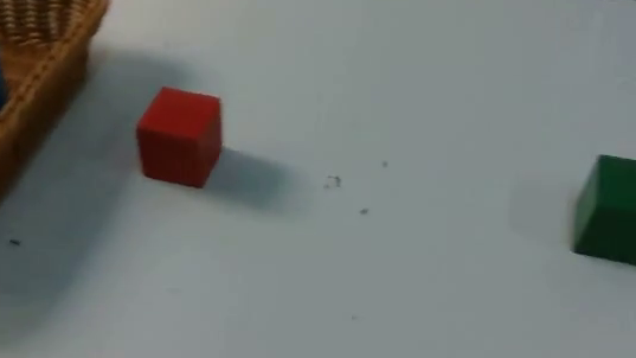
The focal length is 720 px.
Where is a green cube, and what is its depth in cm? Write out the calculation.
Pixel: (606, 206)
Opposite edges: (603, 154), (603, 259)
Size in pixels = 259 - 154 = 105 px
Real size ≈ 7.0 cm
Distance = focal length * real size / size in pixels = 720 * 7.0 / 105 = 48.0 cm
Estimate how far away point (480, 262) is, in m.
0.497
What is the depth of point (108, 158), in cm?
57.7
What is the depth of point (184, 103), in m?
0.539
